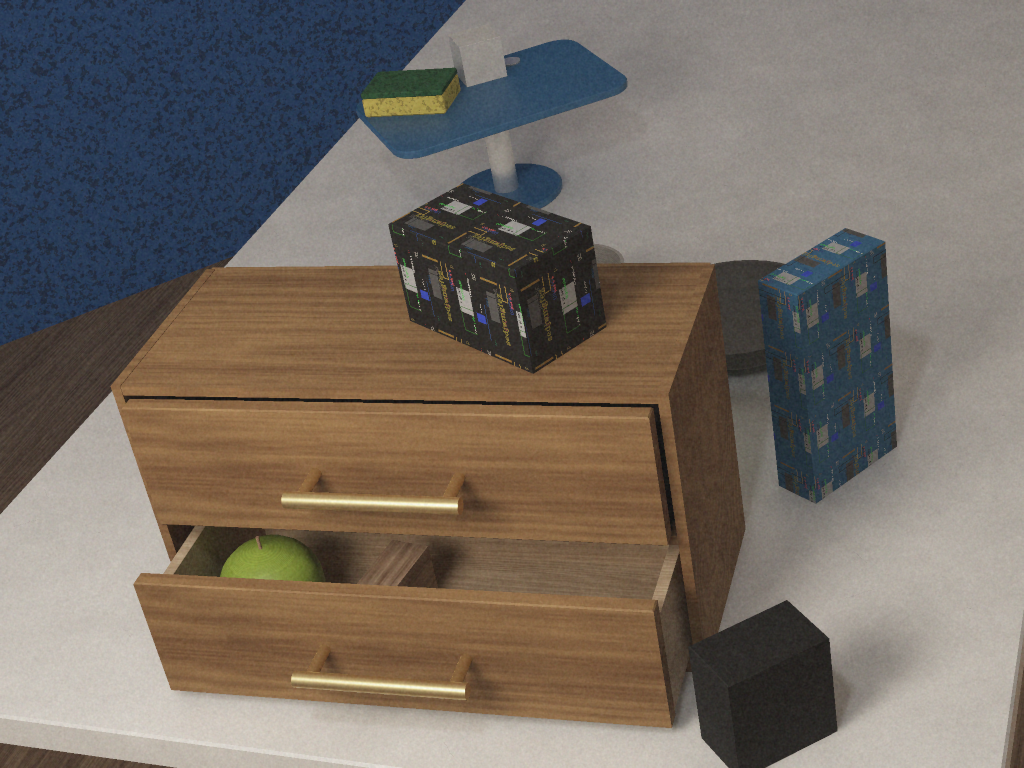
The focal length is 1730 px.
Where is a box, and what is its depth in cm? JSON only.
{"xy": [764, 687], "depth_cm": 104.1}
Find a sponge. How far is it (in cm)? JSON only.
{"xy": [411, 92], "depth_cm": 172.3}
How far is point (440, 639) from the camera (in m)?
1.115
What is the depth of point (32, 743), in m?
1.243
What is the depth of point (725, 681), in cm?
103.0
